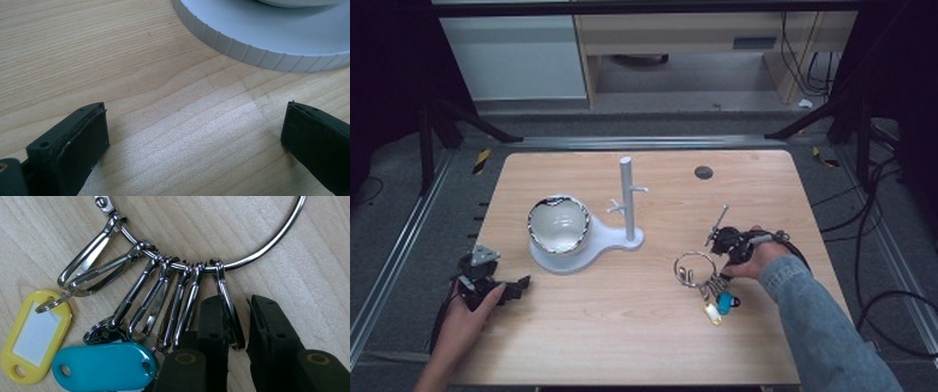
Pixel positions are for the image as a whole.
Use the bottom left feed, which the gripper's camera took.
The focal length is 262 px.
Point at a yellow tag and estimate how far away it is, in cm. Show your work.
Position in the image: (35, 337)
Endpoints: (12, 327), (59, 347)
Size in pixels = √((59 − 12)² + (347 − 327)²) = 51 px
Physical size ≈ 2.2 cm
Depth = focal length × physical size / size in pixels = 262 × 2.2 / 51 = 11.3 cm
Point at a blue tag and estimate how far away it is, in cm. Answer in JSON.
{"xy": [105, 367], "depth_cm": 11.0}
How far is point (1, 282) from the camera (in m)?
0.112
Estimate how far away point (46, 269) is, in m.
0.111
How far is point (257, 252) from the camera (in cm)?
10.7
